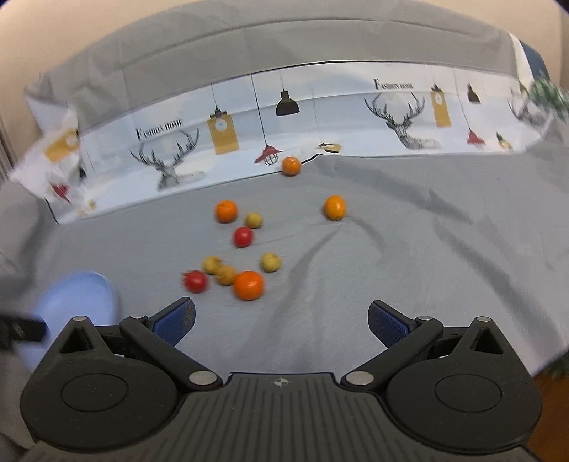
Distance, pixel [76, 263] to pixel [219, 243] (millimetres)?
Around 309 millimetres.
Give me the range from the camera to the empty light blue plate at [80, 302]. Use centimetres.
Around 32.6 centimetres.
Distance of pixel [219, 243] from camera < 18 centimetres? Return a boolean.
False
